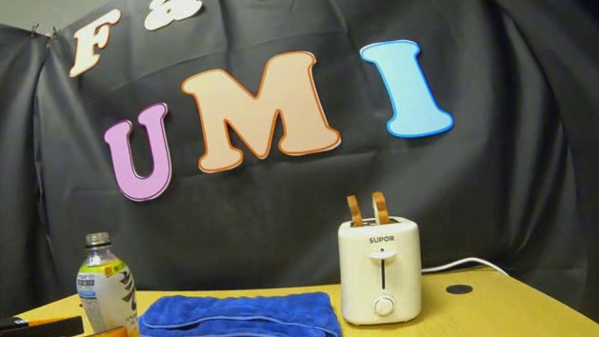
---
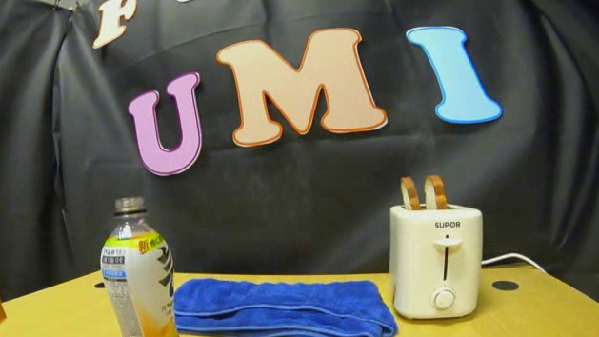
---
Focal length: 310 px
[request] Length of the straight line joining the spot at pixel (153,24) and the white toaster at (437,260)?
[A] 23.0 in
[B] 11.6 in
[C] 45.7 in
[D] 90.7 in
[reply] [C]
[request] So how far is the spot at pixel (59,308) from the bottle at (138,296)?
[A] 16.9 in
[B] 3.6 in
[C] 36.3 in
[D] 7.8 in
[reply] [A]
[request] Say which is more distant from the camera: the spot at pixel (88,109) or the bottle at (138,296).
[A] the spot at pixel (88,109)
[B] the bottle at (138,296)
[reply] [A]
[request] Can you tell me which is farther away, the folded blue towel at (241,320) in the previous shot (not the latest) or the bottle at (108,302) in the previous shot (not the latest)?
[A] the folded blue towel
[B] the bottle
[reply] [A]
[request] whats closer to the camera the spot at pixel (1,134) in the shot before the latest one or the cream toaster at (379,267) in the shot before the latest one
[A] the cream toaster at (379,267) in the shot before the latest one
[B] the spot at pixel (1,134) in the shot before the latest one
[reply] [A]
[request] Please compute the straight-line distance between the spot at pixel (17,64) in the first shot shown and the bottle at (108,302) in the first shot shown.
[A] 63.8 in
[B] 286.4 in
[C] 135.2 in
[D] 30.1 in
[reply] [A]
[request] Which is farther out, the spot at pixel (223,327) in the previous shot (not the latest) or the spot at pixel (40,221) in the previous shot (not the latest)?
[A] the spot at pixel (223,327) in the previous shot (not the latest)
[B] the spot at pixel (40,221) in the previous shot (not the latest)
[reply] [B]
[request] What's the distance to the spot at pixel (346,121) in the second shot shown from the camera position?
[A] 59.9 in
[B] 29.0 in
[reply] [B]
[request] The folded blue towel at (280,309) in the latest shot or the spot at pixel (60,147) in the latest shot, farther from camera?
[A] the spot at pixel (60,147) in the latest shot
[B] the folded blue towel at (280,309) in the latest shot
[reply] [A]
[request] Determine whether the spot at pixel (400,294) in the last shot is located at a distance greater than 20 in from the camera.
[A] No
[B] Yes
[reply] [A]
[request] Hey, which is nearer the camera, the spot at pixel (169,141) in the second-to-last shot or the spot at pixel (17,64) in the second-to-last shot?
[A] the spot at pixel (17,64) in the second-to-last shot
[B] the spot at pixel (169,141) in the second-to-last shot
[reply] [B]
